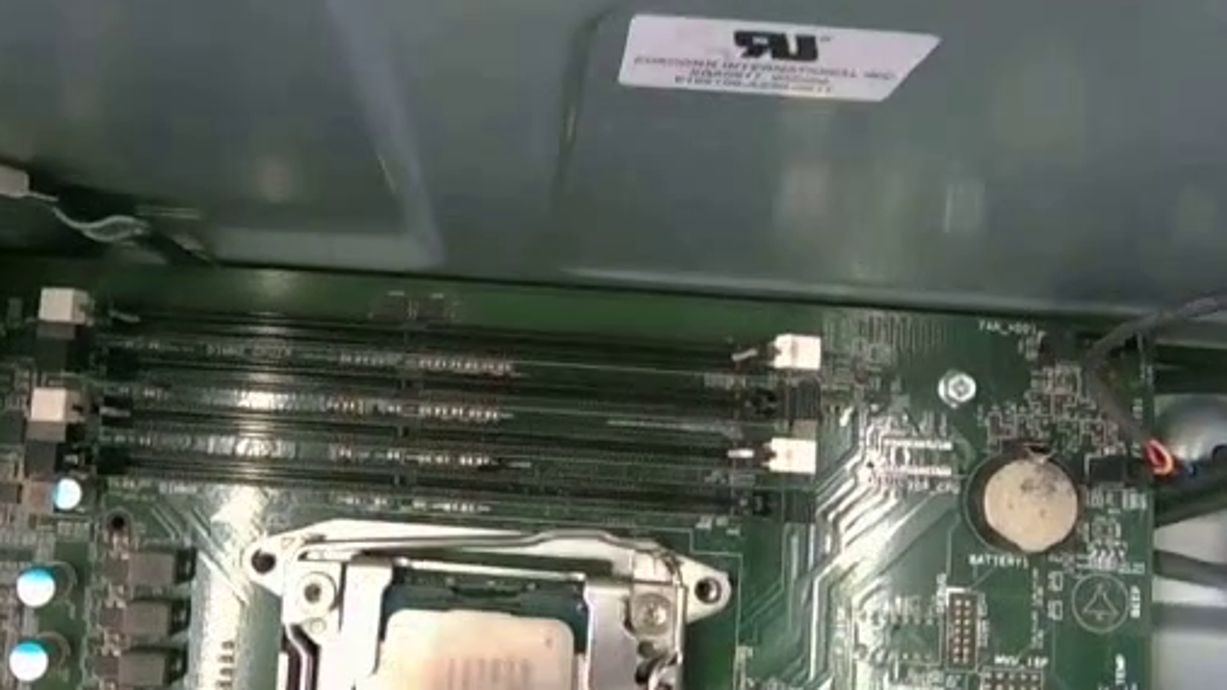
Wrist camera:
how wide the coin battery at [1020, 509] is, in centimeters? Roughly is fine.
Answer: 2 cm
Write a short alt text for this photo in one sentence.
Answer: A green computer motherboard with a processor socket and memory slots inside a grey metal case.
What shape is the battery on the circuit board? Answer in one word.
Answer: Round
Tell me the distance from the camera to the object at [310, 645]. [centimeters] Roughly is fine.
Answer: 20 cm
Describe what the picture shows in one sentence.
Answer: The picture looks into a computer case at a green circuit board with long dark memory slots, a processor in a metal frame and a coin battery, below a grey metal panel with a white label.
